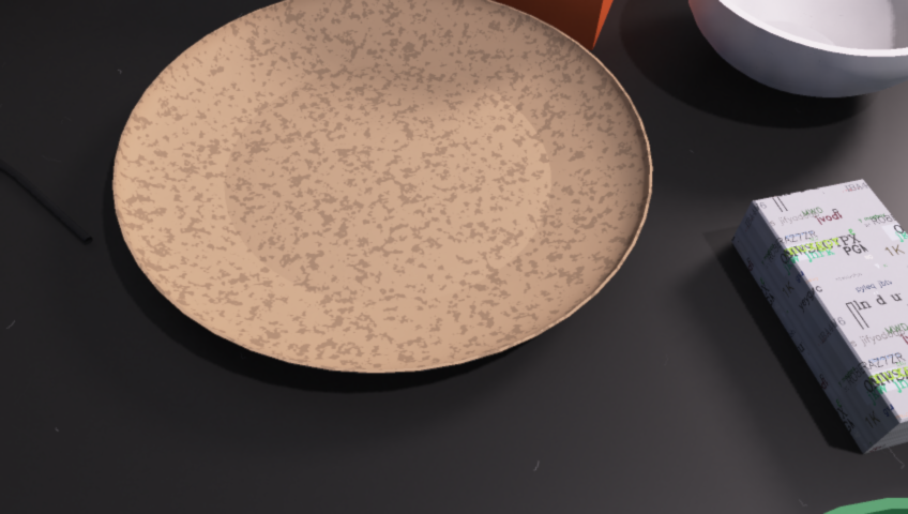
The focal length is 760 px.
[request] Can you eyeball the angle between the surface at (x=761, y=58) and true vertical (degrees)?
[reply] 16
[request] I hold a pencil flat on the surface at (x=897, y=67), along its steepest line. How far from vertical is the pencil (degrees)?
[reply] 6
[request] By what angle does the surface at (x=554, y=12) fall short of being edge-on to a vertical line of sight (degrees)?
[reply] 0
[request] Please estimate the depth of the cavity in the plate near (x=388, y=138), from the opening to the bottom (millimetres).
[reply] 20
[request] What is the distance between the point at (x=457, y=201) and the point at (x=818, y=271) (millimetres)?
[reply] 154
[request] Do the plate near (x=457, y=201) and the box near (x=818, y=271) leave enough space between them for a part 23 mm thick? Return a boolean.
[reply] True
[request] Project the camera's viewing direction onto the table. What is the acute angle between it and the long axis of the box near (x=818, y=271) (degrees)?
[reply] 18
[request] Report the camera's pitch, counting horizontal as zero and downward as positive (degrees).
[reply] 53
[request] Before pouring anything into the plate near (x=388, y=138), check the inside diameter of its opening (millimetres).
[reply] 237
